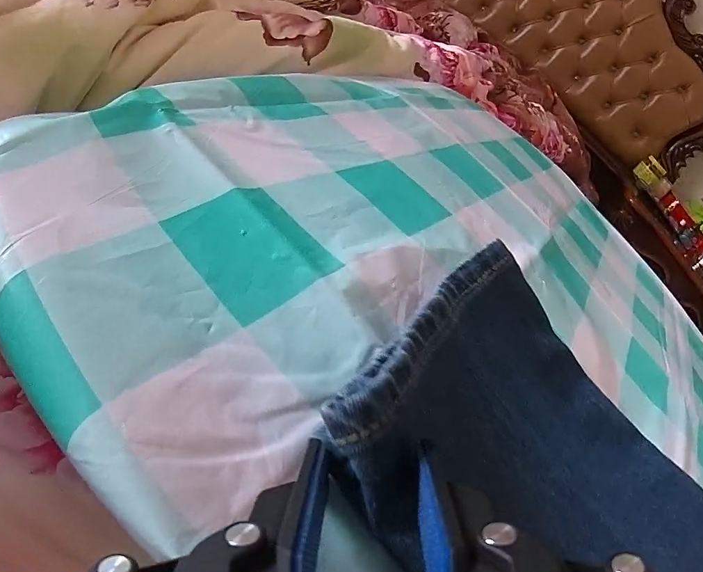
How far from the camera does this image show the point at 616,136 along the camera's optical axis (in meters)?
1.159

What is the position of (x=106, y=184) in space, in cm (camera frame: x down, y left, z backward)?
(-4.4, 9.8, -15.0)

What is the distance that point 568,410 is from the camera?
186 mm

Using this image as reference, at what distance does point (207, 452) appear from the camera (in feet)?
0.350

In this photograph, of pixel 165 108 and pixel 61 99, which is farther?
pixel 61 99

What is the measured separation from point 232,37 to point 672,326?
1.874 feet

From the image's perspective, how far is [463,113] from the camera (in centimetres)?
46.2

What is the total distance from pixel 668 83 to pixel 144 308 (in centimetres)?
153.1

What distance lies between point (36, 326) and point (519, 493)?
17.9cm

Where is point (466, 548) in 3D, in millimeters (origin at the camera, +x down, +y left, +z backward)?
(48, -21, -66)

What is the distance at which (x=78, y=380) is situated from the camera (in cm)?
10.1

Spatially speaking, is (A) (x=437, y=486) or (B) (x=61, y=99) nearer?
(A) (x=437, y=486)

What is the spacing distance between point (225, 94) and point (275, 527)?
250mm

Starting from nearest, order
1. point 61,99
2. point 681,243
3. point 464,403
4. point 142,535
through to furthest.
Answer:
point 142,535 < point 464,403 < point 61,99 < point 681,243

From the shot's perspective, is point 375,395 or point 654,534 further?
point 654,534

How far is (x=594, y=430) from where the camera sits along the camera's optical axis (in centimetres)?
18.9

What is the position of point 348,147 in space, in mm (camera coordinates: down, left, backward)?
(-89, 2, -265)

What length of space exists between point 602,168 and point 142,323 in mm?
1425

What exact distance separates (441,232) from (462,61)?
55.8cm

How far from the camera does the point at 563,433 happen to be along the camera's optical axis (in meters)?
0.175

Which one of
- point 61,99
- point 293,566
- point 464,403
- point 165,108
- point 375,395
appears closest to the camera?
point 293,566

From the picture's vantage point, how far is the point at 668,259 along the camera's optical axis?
91.2 centimetres

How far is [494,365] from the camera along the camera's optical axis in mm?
172
